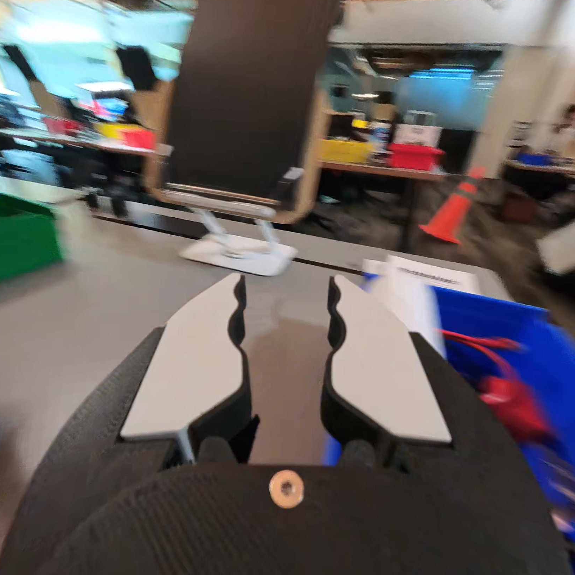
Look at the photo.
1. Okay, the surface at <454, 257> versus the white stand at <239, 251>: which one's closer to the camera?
The closer one is the white stand at <239, 251>.
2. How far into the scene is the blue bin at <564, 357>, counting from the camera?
285 mm, roughly.
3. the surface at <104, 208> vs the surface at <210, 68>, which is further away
That would be the surface at <104, 208>.
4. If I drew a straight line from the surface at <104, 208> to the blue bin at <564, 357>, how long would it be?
Best guess: 1084 mm.
